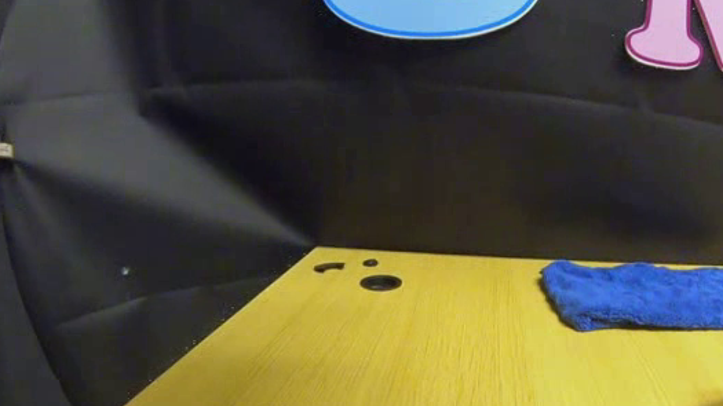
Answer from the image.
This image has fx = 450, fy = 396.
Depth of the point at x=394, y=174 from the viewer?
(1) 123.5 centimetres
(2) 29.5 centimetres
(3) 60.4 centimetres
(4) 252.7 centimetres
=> 3
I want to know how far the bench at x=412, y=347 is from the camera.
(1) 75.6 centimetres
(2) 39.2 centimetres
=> 2
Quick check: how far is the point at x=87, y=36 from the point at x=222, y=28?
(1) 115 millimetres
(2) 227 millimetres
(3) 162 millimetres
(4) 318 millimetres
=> 2
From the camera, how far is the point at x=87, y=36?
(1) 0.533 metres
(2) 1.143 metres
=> 1
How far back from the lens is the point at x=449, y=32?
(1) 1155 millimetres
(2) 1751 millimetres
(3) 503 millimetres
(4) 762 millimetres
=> 3
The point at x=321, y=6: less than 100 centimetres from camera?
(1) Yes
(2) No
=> 1
